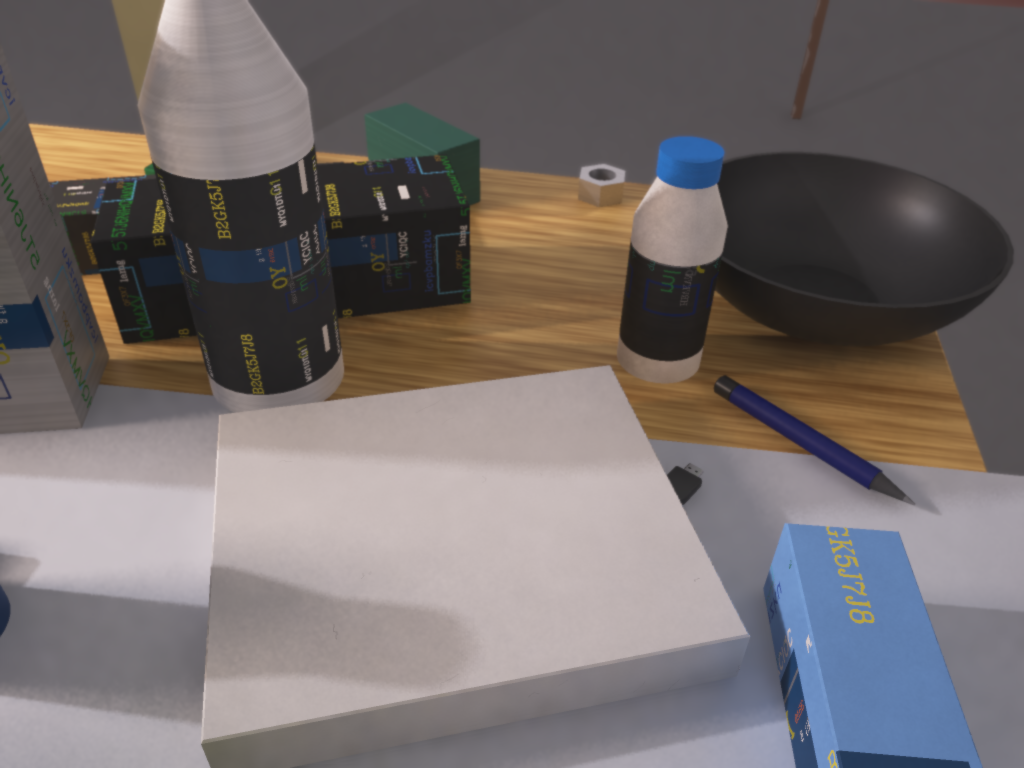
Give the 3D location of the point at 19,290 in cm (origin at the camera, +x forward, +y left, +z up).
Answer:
(36.8, 21.3, 4.0)

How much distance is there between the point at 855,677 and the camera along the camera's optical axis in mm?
275

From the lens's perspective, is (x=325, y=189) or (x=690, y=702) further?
(x=325, y=189)

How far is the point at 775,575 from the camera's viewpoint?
335 millimetres

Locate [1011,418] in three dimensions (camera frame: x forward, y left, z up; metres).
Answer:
(1.742, -1.022, -0.071)

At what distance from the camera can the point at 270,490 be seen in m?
0.354

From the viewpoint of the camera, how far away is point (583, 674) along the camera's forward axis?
29.5 cm

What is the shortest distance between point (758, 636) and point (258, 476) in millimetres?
214

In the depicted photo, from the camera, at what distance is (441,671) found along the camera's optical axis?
0.951 ft

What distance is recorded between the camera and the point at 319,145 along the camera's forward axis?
8.895 ft

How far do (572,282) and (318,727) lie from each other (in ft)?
1.073

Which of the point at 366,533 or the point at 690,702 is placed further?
the point at 366,533

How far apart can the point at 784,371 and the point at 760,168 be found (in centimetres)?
16.1

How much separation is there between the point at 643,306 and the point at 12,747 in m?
0.323

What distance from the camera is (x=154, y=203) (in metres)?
0.466

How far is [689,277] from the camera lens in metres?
0.416

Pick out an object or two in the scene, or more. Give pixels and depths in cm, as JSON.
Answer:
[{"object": "nut", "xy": [601, 185], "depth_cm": 60.3}, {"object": "box", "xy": [447, 569], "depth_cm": 32.4}]

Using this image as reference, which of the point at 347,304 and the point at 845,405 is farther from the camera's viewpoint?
the point at 347,304
